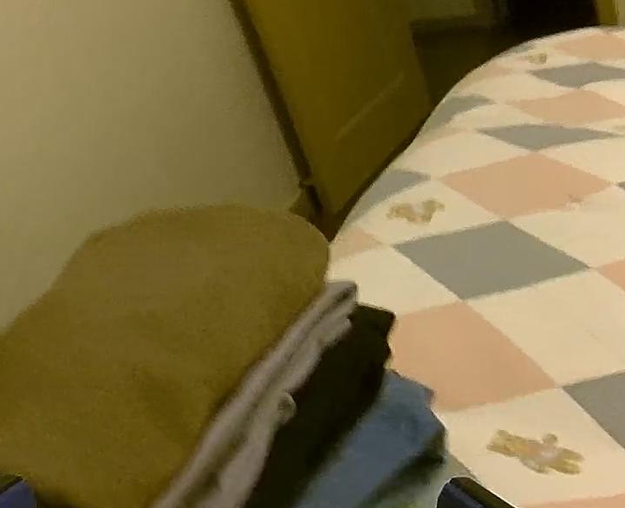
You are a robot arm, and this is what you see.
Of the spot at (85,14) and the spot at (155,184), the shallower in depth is the spot at (85,14).
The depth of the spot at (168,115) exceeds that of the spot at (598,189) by eighty-four centimetres.
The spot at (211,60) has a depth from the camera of one hundred sixty-one centimetres.
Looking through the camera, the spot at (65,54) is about one hundred thirty centimetres away.
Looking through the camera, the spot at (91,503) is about twenty-four centimetres away.
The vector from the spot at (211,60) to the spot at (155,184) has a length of thirty-six centimetres.
